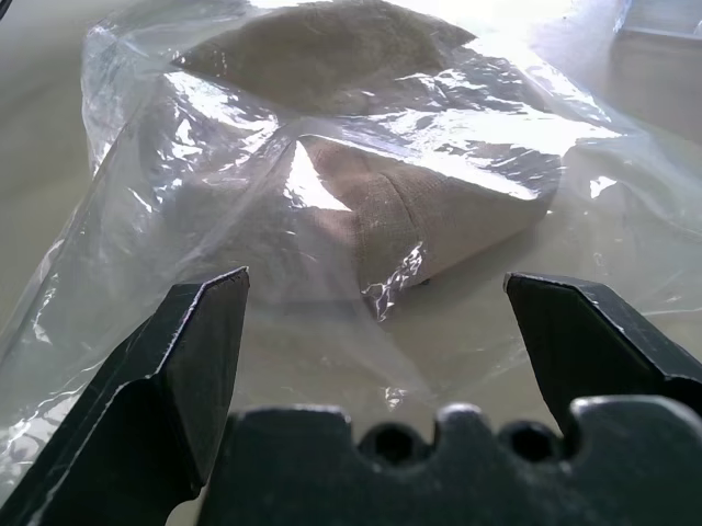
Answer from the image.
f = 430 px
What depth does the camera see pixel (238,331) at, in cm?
9.3 cm.
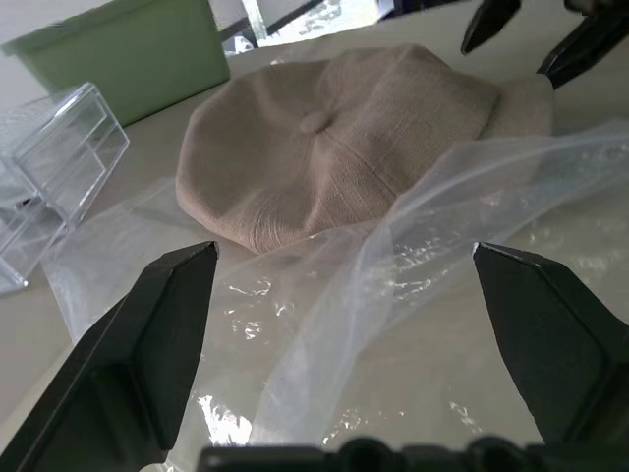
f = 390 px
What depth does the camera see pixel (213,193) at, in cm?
21.8 cm.
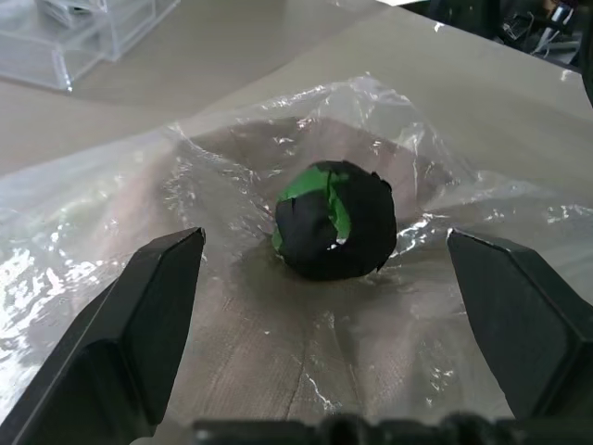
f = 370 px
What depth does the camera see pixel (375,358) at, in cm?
13.6 cm.
